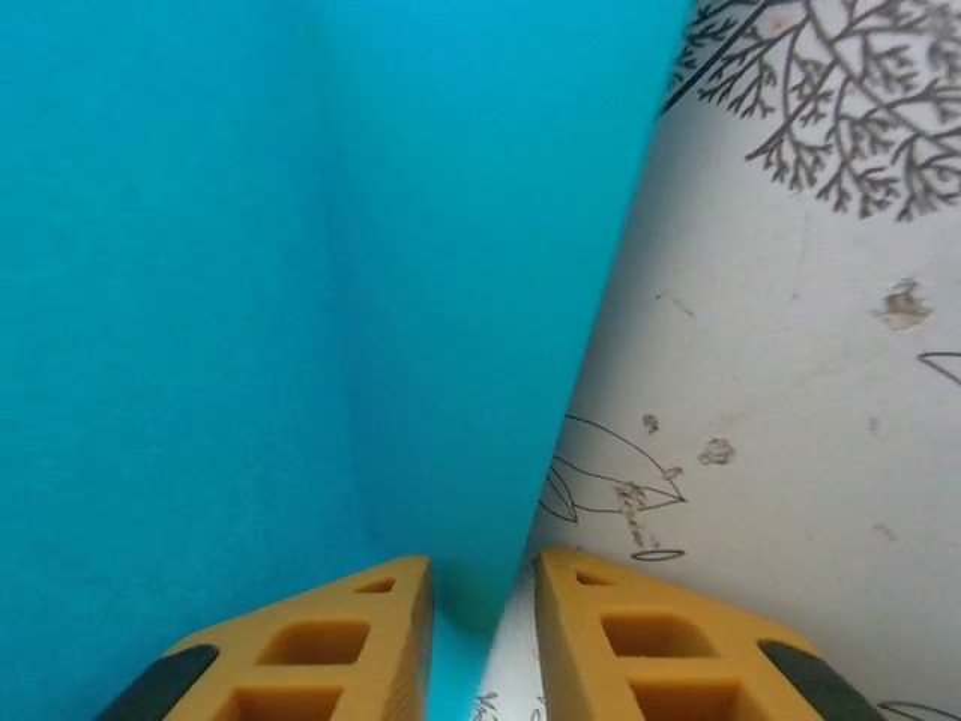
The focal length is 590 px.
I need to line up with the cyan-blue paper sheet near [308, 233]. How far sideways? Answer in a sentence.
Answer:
Compared with the fingertips, the cyan-blue paper sheet sits off to the side by 27mm to the left.
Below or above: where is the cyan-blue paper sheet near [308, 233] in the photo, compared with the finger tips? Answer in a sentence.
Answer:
The cyan-blue paper sheet near [308, 233] appears above the finger tips in the photo.
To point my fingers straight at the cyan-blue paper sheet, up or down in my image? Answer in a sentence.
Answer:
For the fingers to point right at the cyan-blue paper sheet, the wrist-cam view says move up.
